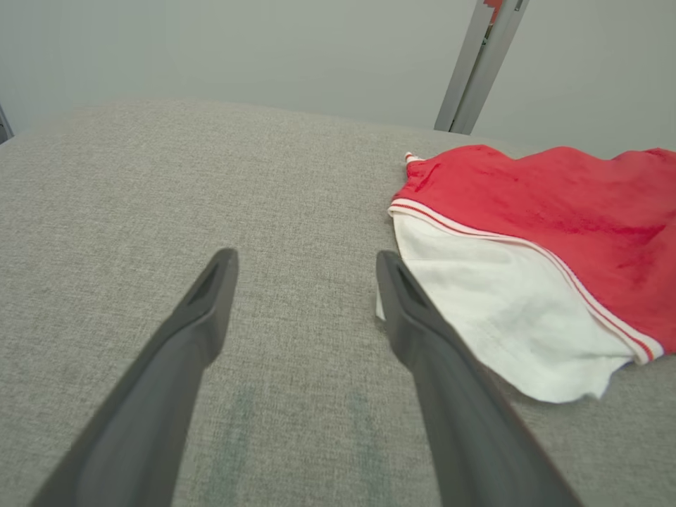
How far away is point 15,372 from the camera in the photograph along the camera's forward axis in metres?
0.131

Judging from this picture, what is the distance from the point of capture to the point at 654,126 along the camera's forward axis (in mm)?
675

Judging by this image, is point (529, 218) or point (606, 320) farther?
point (529, 218)

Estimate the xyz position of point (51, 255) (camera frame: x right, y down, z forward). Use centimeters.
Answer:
(-16.4, 0.2, 17.5)

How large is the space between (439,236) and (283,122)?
0.700 feet

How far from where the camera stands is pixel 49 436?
12.0 centimetres

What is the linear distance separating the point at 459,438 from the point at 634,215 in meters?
0.271

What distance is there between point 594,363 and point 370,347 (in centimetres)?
10.4

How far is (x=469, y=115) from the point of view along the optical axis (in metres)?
0.677

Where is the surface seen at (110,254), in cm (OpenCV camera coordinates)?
(-13.1, 0.1, 18.2)

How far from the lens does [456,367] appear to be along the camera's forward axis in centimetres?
7.1

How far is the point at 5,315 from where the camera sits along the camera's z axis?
14.7 cm

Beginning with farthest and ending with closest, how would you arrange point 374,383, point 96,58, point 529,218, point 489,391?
1. point 96,58
2. point 529,218
3. point 374,383
4. point 489,391

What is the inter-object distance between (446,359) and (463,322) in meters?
0.108

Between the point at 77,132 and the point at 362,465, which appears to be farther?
the point at 77,132

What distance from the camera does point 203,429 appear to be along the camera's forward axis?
0.436 feet

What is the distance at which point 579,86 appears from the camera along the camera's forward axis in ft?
2.072

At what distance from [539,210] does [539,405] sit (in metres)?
0.135

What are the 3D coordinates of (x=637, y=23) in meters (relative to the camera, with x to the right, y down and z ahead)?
(0.482, -0.369, 0.561)

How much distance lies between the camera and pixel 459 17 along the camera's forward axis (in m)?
0.562

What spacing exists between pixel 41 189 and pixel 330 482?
259 mm

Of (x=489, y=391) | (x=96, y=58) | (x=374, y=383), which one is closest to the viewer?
(x=489, y=391)

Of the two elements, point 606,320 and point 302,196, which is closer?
point 606,320
